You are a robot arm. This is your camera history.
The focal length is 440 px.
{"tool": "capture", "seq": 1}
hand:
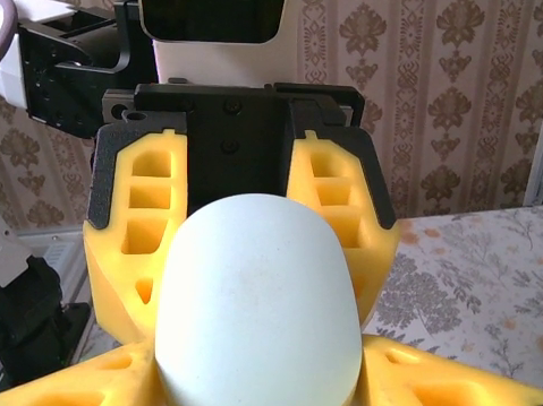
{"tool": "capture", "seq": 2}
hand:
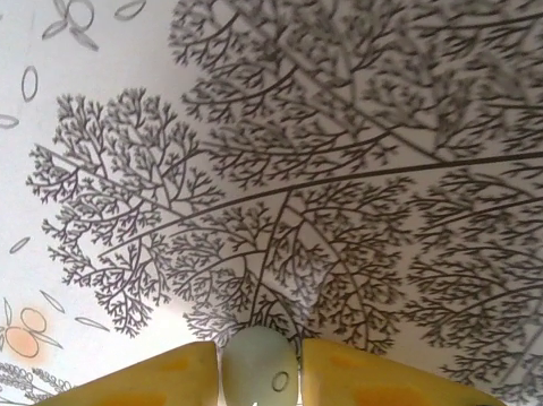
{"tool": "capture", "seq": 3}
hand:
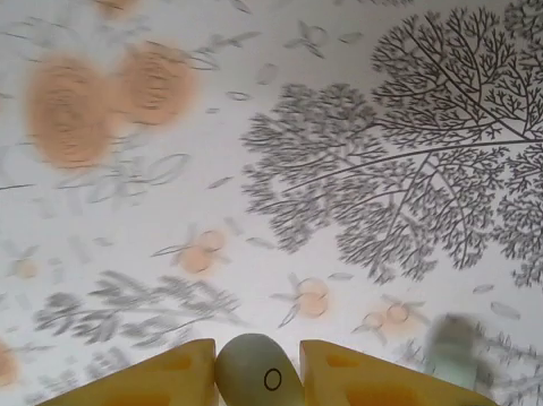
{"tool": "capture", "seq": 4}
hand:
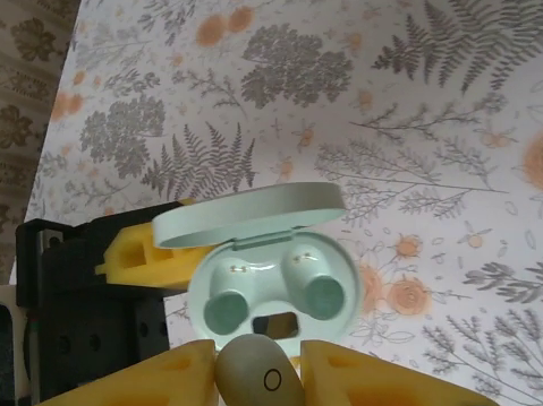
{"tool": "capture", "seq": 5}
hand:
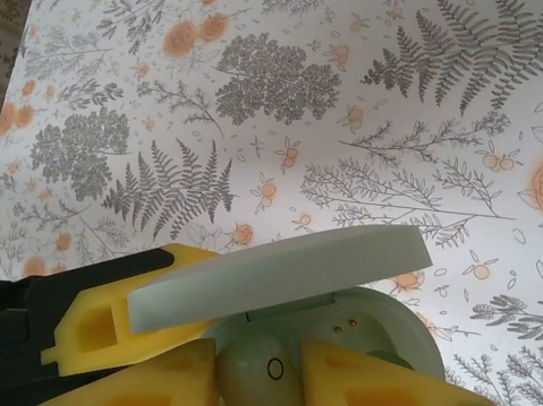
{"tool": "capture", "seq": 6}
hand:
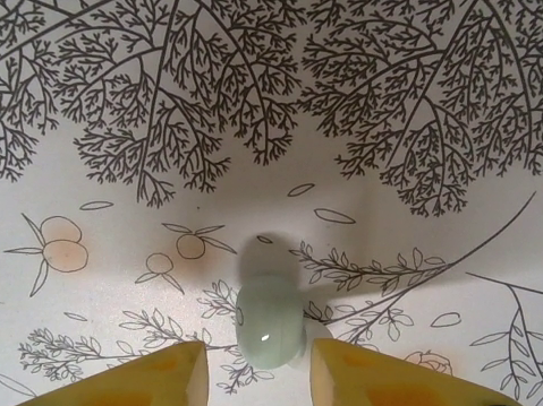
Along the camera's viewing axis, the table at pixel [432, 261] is 4.0 inches out.
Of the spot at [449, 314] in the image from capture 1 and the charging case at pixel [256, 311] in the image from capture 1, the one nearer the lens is the charging case at pixel [256, 311] in the image from capture 1.
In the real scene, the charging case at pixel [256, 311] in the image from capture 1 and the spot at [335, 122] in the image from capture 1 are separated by 3.4 inches, point to point.
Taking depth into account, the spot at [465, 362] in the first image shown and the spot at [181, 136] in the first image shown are 18.5 inches apart.
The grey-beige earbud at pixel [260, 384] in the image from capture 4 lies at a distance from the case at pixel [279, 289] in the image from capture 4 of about 2.5 inches.
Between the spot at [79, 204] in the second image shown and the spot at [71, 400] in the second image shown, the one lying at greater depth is the spot at [79, 204] in the second image shown.
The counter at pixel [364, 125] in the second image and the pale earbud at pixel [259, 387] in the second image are 2.2 inches apart.
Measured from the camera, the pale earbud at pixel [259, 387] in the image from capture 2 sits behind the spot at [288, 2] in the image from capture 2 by 0.8 inches.
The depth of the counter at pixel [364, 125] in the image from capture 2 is 2.9 inches.
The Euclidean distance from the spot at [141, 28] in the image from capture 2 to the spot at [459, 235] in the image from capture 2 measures 2.6 inches.
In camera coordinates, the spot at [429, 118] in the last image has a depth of 3.5 inches.
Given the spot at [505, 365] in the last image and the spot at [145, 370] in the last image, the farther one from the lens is the spot at [505, 365] in the last image.
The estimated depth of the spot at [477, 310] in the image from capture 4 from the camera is 12.7 inches.
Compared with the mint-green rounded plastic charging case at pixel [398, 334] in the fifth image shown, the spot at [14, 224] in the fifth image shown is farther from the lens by 16.4 inches.
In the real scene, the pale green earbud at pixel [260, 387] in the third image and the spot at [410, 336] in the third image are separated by 3.5 inches, point to point.
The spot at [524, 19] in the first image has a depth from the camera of 25.6 inches.
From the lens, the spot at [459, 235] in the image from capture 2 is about 3.0 inches away.
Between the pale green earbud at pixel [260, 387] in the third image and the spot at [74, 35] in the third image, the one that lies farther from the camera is the spot at [74, 35] in the third image.
